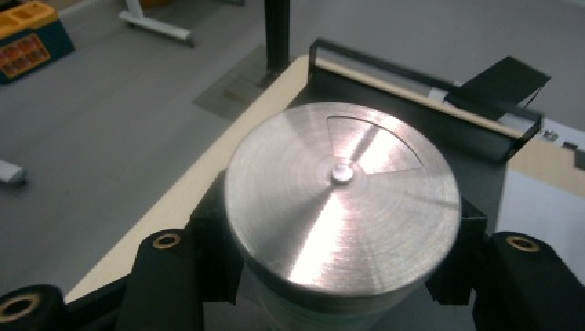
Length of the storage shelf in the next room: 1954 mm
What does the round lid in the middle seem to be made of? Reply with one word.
Metal
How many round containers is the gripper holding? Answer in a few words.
Just one container
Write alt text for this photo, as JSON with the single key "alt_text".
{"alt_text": "A container with a shiny round top held between black gripper jaws, with a table and a grey floor behind it."}
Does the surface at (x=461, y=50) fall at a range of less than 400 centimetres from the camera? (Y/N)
Y
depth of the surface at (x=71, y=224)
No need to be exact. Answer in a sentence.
The camera is separated from the surface at (x=71, y=224) by 114 centimetres.
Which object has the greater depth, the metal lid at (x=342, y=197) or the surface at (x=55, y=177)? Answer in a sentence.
Between the metal lid at (x=342, y=197) and the surface at (x=55, y=177), the one lying at greater depth is the surface at (x=55, y=177).
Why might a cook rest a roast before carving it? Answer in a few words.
To keep it juicy
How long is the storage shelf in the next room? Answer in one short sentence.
The storage shelf is 1954 mm long.
